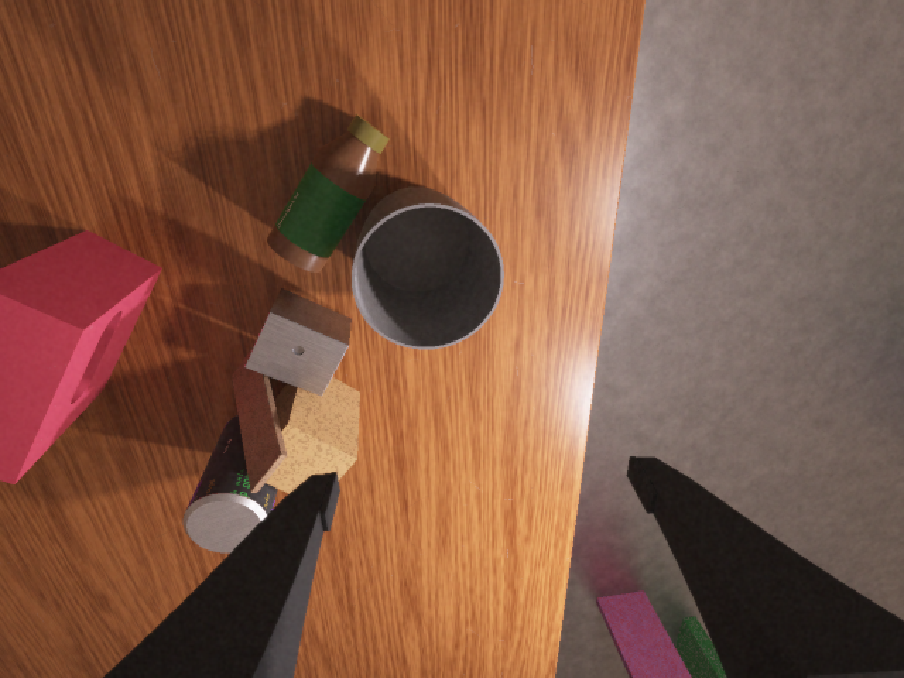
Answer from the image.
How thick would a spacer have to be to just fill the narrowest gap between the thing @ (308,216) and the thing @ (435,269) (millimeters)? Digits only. 8
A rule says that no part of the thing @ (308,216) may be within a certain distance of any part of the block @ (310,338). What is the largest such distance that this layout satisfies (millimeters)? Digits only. 40
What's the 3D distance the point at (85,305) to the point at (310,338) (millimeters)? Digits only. 151
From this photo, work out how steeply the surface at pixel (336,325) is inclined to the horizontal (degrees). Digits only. 90
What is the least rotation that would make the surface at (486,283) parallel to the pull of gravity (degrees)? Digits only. 2
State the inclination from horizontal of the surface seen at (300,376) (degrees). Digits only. 0
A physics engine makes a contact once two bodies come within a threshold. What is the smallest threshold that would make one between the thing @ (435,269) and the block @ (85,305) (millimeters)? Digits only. 166
